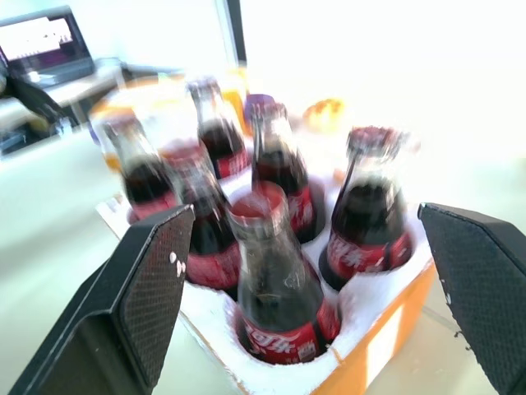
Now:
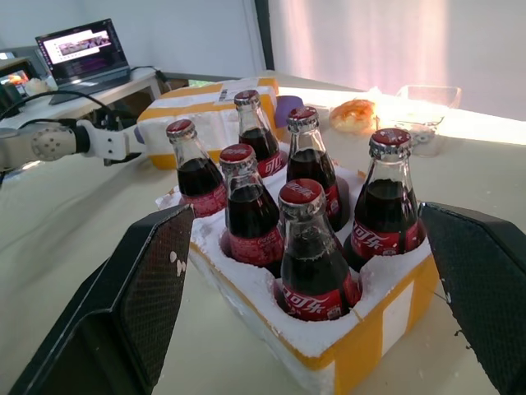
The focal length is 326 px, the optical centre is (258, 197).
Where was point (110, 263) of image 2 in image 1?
on the gripper
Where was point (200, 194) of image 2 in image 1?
[148, 199]
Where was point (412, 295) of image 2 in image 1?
[399, 319]
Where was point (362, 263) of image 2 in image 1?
[342, 283]
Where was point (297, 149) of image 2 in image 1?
[263, 144]
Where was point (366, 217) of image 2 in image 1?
[345, 226]
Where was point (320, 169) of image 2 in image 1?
[289, 169]
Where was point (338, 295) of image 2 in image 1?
[311, 330]
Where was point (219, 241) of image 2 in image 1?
hidden
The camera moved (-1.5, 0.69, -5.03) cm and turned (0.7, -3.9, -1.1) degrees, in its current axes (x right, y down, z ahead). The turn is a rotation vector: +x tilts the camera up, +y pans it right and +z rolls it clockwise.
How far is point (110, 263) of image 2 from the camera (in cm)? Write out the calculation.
In image 1: it moves with the camera, so can't triangulate
Depth ≈ 6.6 cm
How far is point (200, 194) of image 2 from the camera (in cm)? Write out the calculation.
In image 1: (148, 199)
Lens distortion: small
Corrected for the turn = (148, 199) rotated by (-0.7, 3.9, 1.1) degrees = (172, 201)
Shift in x = 172 - 200 = -28 px
Pixels from centre = 172 - 258 = -86 px
Depth = (focal length × move right - pixels from centre × move ahead) / shift = (326 × (-1.5) - (-86) × (-5.03)) / (-28) = (-489 - 432.58) / (-28) = -921.58 / (-28) = 32.9 cm
